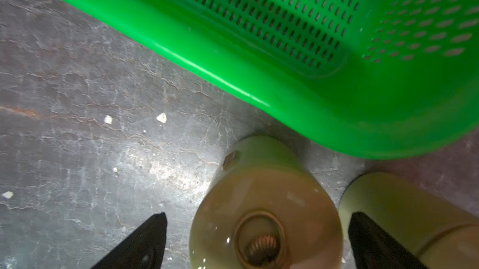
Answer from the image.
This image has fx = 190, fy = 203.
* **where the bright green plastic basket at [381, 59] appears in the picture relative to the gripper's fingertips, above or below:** above
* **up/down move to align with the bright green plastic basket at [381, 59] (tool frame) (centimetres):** up 6
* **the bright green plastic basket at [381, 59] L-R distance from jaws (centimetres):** right 9
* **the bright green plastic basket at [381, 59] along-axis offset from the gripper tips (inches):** 3
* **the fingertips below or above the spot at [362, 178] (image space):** below
